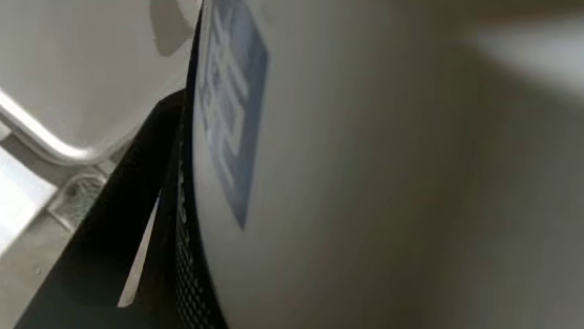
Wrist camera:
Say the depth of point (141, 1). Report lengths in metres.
0.308 metres.
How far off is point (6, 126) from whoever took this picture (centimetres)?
37.8 centimetres.
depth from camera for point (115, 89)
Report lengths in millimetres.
348 millimetres.
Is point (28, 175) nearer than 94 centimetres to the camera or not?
Yes.
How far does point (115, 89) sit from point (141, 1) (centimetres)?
5.8 centimetres.
